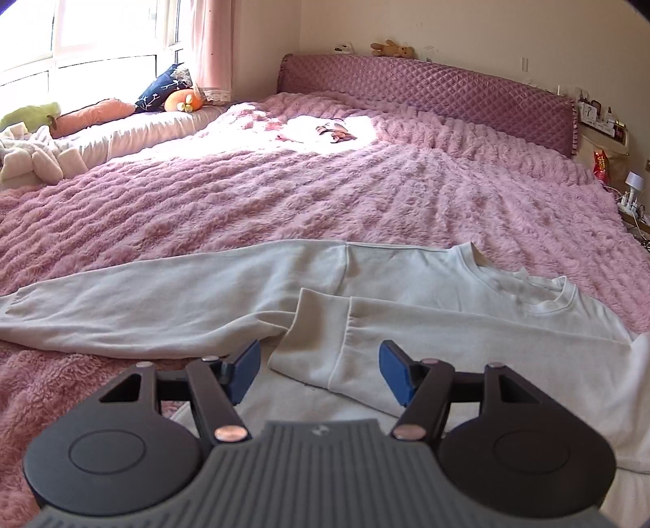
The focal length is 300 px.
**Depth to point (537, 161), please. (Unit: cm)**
About 113.0 cm.

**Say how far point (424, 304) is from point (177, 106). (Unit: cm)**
About 156.0 cm.

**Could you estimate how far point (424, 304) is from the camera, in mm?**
About 309 mm.

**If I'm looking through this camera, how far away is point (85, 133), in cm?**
About 92.3 cm.

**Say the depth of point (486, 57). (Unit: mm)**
About 1445 mm.

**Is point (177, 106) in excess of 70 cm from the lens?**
Yes.

